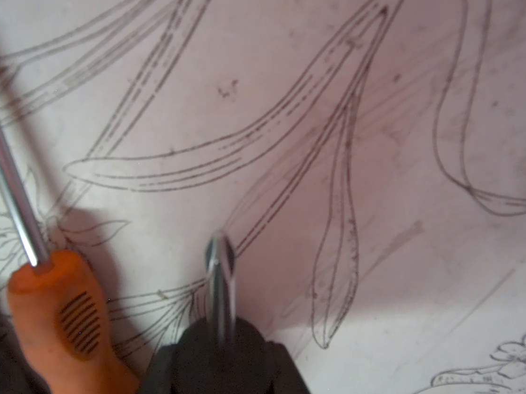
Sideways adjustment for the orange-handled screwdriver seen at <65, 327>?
1.6 in to the left
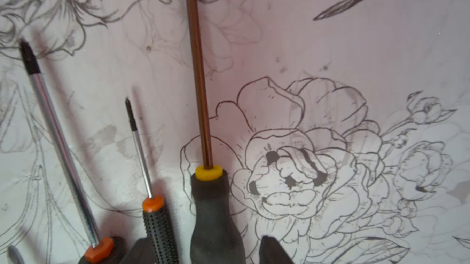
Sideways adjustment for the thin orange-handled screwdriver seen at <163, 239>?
0.9 in to the left
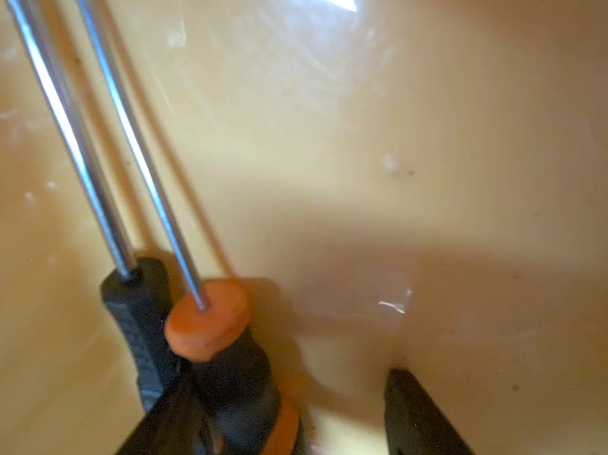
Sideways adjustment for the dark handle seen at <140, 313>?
1.5 in to the left
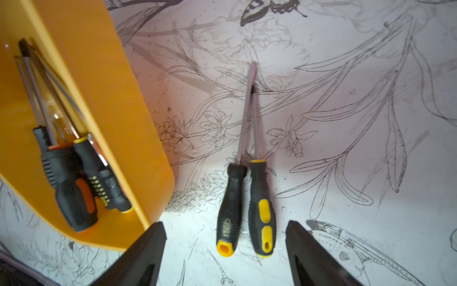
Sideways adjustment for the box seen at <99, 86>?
3.5 in to the left
